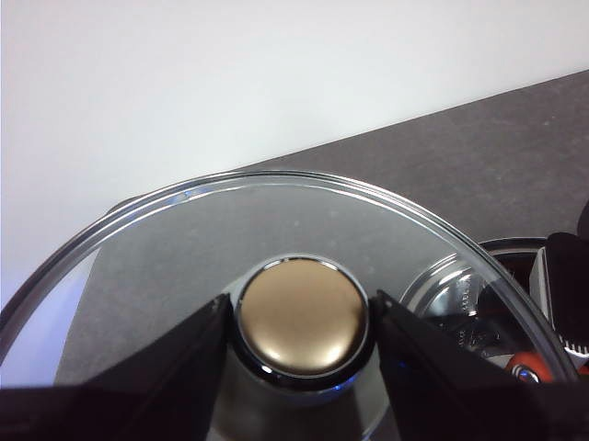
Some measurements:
**nearer the camera? the spot at pixel <173, 374> or the spot at pixel <454, 65>
(1) the spot at pixel <173, 374>
(2) the spot at pixel <454, 65>**
(1)

**How far into the scene is the spot at pixel <8, 342>, counting from the camera?
(1) 10.1 centimetres
(2) 26.6 centimetres
(3) 6.3 centimetres
(4) 16.4 centimetres**
(4)

**what's the real distance the spot at pixel <307, 420> to the spot at pixel <452, 172>
(1) 121.7 centimetres
(2) 229.5 centimetres
(3) 64.6 centimetres**
(3)

**Find the distance between the spot at pixel <452, 172> and the camera.
(1) 70.3 centimetres
(2) 48.3 centimetres**
(1)

